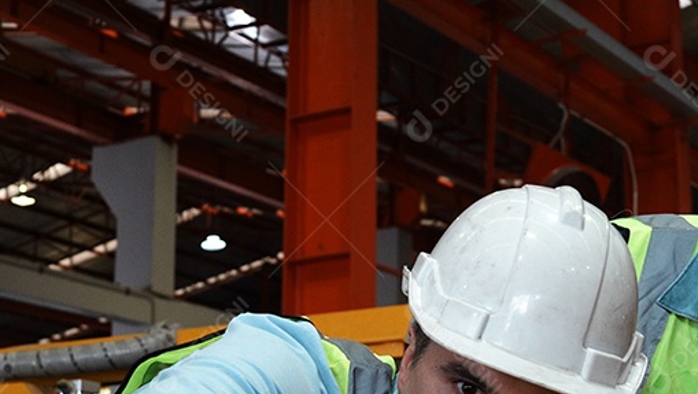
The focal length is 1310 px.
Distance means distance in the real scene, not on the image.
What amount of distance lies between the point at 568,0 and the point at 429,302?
11327 millimetres

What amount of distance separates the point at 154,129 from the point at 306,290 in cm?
755

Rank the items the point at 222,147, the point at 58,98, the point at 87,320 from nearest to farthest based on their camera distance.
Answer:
the point at 58,98, the point at 222,147, the point at 87,320

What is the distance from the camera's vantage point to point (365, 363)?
6.90ft

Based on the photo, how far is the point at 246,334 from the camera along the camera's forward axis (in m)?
1.83

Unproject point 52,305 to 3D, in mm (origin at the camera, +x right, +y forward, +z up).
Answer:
(-3250, 14318, -1189)

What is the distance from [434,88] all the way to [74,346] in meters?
11.0

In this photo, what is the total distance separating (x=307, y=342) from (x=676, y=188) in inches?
432

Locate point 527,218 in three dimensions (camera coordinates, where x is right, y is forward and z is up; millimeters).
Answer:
(273, 2011, -34)

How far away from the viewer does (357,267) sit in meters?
8.07

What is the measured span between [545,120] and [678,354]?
16360mm

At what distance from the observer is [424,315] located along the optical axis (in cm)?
204

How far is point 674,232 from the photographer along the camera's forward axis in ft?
9.42

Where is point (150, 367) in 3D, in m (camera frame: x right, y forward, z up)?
(-0.29, 1.93, -0.25)

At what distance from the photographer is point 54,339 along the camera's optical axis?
26588 mm

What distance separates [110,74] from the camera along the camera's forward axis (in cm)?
1692

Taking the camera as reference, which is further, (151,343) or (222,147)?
(222,147)

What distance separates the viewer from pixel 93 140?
16290 mm

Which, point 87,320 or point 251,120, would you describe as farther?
point 87,320

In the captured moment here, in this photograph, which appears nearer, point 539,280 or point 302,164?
point 539,280

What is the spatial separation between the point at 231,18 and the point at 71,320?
11.8 m

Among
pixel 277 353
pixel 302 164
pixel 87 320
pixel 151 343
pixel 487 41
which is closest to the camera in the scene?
pixel 277 353

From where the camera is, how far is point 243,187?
1845 cm
